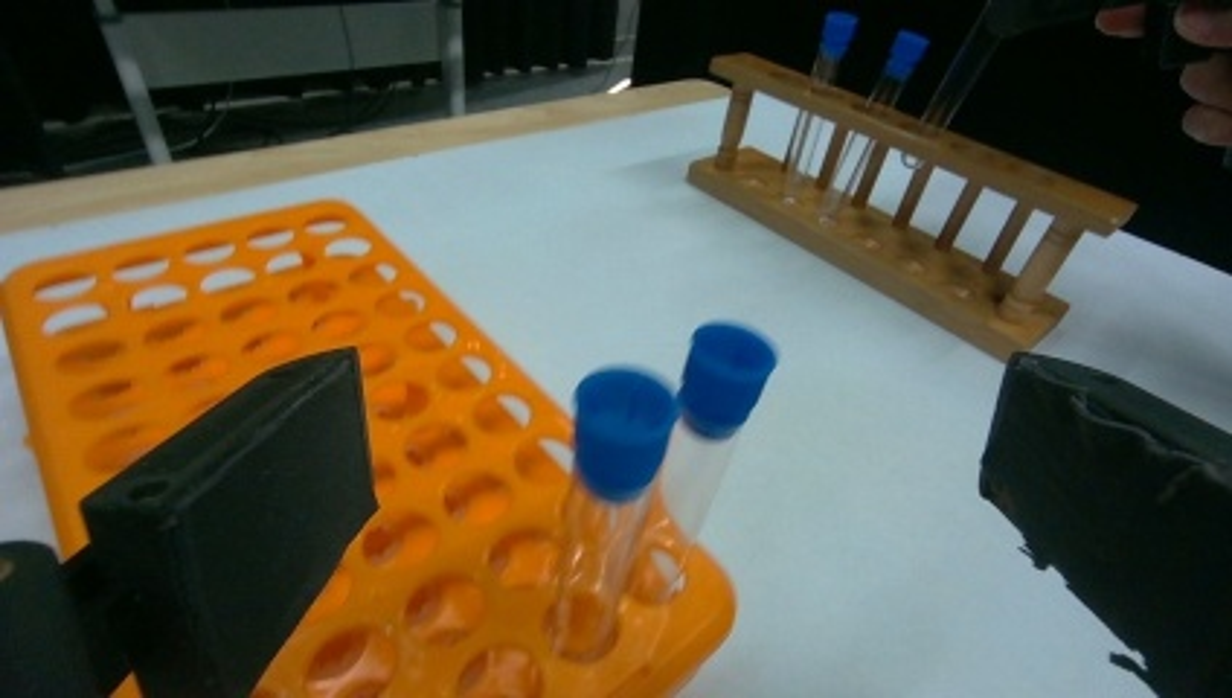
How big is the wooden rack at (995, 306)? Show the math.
Actual size ≈ 21.4 cm
Edge pixels: (721, 145), (1054, 275)
Size in the image = sqrt((1054 - 721)^2 + (275 - 145)^2) = 357 px
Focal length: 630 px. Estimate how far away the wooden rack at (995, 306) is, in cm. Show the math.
Depth = focal length * actual size / size in the image = 630 * 21.4 / 357 = 37.8 cm
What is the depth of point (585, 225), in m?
0.387
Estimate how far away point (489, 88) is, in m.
2.287
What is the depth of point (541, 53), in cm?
240.2
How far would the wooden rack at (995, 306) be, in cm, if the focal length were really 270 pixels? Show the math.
Depth = focal length * actual size / size in the image = 270 * 21.4 / 357 = 16.2 cm
